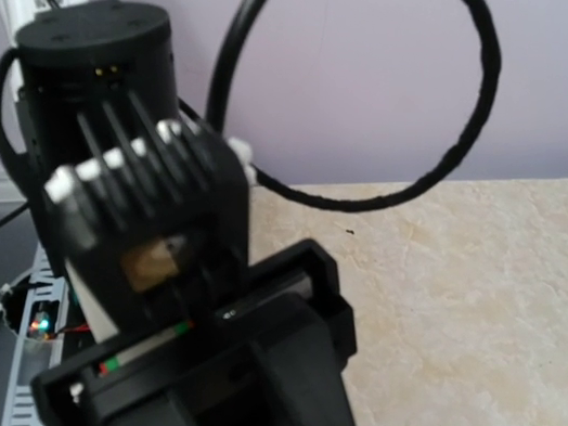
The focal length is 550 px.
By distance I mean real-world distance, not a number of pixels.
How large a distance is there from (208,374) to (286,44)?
21.06 inches

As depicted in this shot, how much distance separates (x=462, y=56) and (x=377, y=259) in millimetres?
280

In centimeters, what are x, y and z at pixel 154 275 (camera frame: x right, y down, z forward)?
(-2.5, 1.2, 10.4)

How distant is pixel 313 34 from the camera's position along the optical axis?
0.619m

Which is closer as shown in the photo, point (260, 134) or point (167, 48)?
point (167, 48)

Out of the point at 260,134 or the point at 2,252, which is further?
the point at 260,134

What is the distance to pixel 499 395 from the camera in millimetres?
494

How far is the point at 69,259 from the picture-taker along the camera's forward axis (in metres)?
0.088

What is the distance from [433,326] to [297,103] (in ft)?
1.036

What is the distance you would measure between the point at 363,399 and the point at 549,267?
303mm

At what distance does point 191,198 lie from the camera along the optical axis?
88 mm

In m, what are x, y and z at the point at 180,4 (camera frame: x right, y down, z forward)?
(-0.112, -0.225, 0.572)

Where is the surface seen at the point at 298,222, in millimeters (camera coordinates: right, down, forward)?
(17, 12, 653)

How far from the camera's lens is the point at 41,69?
0.167 meters

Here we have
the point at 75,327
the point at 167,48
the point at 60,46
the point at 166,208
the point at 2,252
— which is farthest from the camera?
the point at 2,252

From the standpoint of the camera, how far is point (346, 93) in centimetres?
68.1

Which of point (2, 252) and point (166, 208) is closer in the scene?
point (166, 208)

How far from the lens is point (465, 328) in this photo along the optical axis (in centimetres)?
55.2

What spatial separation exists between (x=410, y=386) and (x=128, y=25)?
42.6 cm

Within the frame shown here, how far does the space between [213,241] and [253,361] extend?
5.8cm

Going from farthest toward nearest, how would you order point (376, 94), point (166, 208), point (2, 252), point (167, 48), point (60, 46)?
1. point (376, 94)
2. point (2, 252)
3. point (167, 48)
4. point (60, 46)
5. point (166, 208)

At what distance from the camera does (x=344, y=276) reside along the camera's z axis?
1.952 ft

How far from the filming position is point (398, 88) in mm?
685
